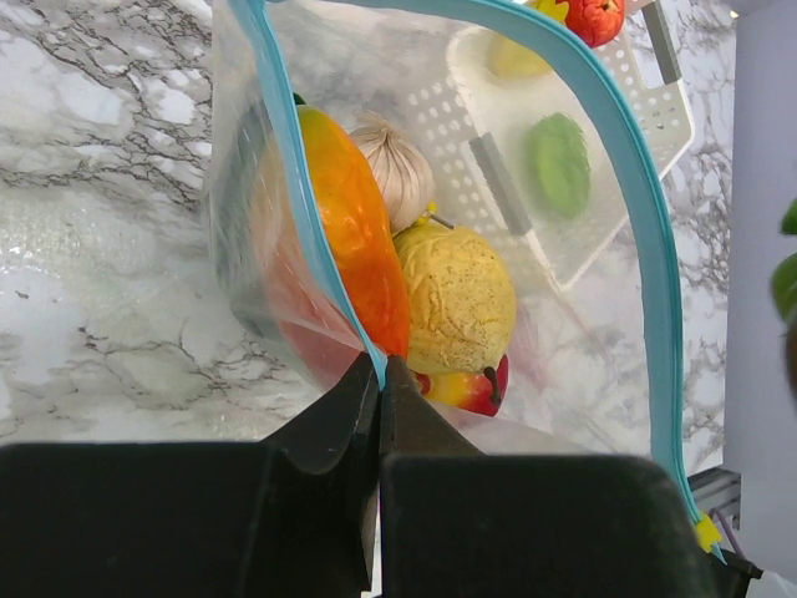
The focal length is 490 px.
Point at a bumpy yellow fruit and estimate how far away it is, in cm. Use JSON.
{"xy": [461, 289], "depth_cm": 21.2}
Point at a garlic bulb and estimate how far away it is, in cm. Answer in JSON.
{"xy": [400, 167], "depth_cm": 19.7}
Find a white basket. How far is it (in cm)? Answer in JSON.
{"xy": [463, 105], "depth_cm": 33.5}
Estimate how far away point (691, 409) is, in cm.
70.4
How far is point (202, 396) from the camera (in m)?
0.314
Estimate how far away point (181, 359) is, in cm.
30.6
